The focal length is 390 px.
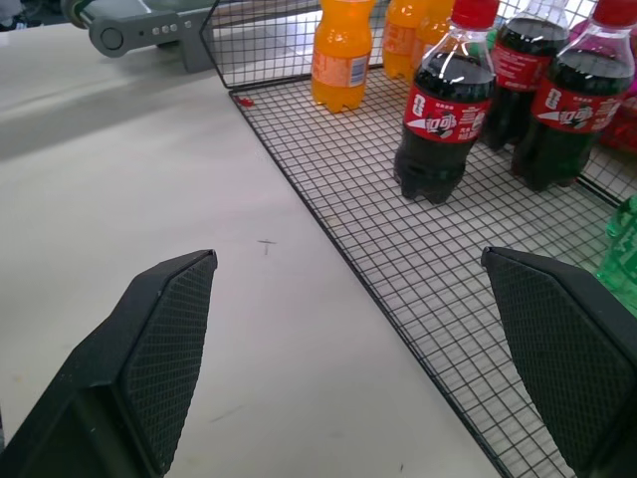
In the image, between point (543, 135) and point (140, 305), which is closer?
point (140, 305)

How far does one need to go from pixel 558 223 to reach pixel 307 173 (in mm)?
228

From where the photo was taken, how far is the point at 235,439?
206 millimetres

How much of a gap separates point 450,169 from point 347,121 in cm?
16.2

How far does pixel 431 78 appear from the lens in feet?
0.917

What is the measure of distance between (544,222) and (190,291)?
0.345m

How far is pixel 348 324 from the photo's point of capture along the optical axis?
0.261 meters

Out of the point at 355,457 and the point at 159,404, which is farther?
the point at 355,457

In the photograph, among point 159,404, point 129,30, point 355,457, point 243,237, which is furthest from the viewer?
point 129,30

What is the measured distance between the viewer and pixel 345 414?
21.9cm

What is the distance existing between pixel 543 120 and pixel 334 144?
0.190 metres

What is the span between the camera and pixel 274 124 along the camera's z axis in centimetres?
42.9

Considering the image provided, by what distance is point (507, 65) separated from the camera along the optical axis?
34.4 cm

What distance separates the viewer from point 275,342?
24.7cm

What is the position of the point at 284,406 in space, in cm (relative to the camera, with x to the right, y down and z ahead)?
(-1.8, 9.4, 22.0)

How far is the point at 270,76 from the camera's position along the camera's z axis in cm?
51.2

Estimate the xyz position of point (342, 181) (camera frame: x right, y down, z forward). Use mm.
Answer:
(26, -54, 365)

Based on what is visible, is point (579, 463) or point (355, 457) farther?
point (355, 457)

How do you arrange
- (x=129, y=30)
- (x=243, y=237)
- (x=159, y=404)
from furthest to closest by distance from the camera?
1. (x=129, y=30)
2. (x=243, y=237)
3. (x=159, y=404)

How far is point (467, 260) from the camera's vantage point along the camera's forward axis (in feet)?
1.005

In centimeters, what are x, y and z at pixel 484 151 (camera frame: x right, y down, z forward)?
(17.6, -9.2, 40.7)

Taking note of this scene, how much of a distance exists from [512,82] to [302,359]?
305 millimetres

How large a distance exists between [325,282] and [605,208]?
275 mm
